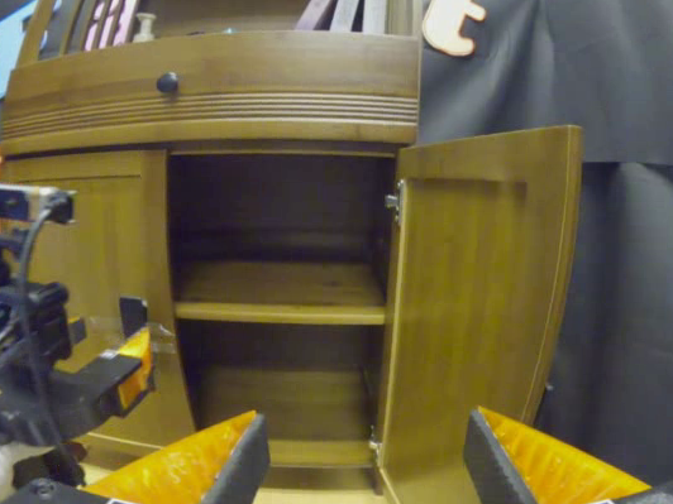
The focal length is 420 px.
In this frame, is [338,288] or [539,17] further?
[539,17]

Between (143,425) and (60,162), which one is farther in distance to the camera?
(143,425)

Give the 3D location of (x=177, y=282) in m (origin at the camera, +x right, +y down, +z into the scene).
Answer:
(-0.250, 0.052, 0.599)

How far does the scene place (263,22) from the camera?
0.75 metres

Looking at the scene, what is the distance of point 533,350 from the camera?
19.7 cm

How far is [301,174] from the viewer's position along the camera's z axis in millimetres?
823

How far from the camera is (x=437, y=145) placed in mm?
337

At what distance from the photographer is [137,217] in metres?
0.44

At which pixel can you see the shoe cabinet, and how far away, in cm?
(262, 303), 52.7 cm

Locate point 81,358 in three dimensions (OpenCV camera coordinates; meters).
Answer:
(-0.365, 0.166, 0.474)

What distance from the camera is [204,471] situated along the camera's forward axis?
10.2 centimetres

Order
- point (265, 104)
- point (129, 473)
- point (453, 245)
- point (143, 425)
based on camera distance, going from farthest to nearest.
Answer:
1. point (143, 425)
2. point (265, 104)
3. point (453, 245)
4. point (129, 473)

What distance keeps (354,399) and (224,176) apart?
0.58 m

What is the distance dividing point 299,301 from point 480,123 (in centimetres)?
79.8

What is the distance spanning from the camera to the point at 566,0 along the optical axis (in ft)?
2.81

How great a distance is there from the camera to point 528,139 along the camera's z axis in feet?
0.68

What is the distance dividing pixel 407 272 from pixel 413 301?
0.04 meters

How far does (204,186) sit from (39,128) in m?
0.43
